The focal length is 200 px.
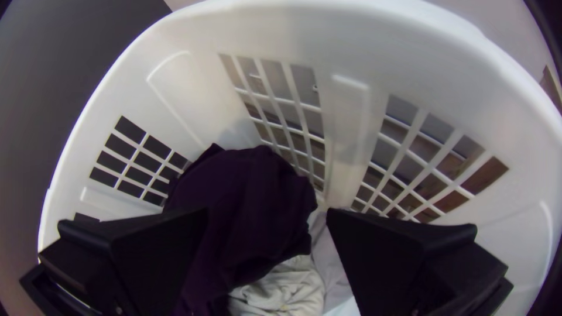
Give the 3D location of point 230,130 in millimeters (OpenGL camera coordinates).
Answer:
(-41, 36, -228)

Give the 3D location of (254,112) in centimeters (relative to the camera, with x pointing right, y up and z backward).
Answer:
(-1.1, 4.6, -18.4)

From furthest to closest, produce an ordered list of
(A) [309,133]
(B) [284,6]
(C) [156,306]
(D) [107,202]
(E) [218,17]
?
(D) [107,202] → (A) [309,133] → (E) [218,17] → (B) [284,6] → (C) [156,306]

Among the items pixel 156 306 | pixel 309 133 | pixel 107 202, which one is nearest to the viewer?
pixel 156 306

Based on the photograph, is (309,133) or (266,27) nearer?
(266,27)

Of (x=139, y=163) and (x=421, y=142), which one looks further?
(x=139, y=163)

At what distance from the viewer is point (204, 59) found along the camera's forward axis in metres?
0.153

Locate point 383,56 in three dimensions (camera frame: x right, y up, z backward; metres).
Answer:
(0.049, 0.044, -0.066)

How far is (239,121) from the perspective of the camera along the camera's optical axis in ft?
0.699

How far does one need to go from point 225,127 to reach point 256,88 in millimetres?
85

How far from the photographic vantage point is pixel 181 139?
222 millimetres

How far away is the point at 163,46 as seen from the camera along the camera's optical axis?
6.09 inches

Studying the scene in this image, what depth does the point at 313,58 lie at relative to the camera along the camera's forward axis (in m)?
0.094

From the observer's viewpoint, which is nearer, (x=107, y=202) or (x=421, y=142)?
(x=421, y=142)

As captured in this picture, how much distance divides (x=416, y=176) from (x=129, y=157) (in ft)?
0.872

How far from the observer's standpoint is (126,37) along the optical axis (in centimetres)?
48.2

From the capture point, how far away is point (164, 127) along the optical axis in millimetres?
204

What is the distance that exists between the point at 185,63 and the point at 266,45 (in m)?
0.104

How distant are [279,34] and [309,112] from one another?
0.060m

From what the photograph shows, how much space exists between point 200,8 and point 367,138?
14.3cm

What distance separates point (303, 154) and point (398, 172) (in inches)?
3.66

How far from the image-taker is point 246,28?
0.101m

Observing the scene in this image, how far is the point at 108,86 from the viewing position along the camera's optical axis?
143mm
